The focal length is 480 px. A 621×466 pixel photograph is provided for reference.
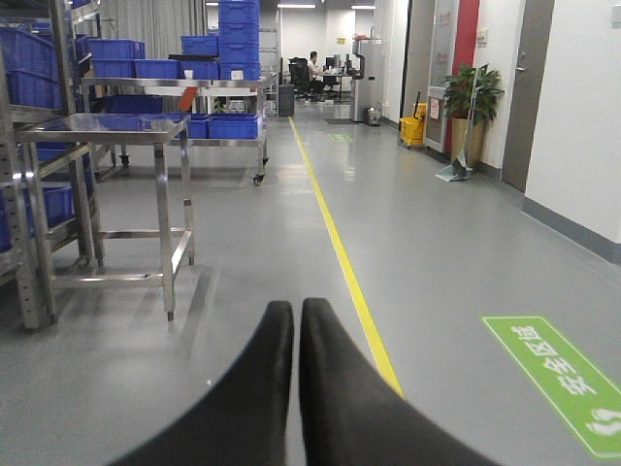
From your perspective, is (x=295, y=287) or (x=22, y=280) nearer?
(x=22, y=280)

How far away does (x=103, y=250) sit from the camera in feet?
8.084

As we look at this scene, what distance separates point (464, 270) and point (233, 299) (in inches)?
46.90

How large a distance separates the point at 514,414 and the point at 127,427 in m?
1.145

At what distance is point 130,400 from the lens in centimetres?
149.9

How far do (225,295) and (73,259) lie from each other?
2.912 ft

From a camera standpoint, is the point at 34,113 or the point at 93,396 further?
the point at 34,113

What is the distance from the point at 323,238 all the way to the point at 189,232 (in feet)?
2.784

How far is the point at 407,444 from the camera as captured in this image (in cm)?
6.3

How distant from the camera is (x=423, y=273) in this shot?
95.48 inches

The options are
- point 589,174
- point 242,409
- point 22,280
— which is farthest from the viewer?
point 589,174

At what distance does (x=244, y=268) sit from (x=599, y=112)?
2.133 meters

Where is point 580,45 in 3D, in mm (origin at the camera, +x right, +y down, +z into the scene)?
(1623, -968, 2821)

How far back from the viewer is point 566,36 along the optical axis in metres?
2.961

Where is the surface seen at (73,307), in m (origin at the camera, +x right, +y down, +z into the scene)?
(-0.971, 0.408, 2.050)

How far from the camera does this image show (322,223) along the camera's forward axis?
315.8cm

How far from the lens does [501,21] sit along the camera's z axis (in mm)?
4331

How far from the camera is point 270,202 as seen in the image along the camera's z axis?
359.4cm

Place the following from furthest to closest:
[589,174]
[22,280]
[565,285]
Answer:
1. [589,174]
2. [565,285]
3. [22,280]

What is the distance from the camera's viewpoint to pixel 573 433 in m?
1.387

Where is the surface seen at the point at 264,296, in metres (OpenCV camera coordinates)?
(-0.168, 0.385, 2.165)

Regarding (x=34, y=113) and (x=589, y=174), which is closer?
(x=34, y=113)

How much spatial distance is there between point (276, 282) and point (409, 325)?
0.677 m
